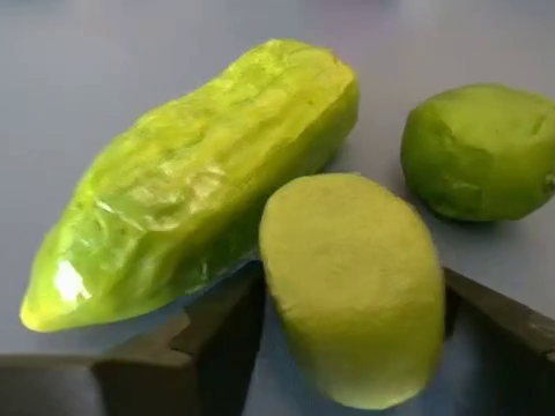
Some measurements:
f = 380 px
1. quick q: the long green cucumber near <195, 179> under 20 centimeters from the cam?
yes
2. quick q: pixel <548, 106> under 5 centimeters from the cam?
no
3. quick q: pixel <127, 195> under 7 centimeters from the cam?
no
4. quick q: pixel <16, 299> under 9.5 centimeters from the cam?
no
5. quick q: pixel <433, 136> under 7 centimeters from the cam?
no
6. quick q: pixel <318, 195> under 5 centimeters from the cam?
no
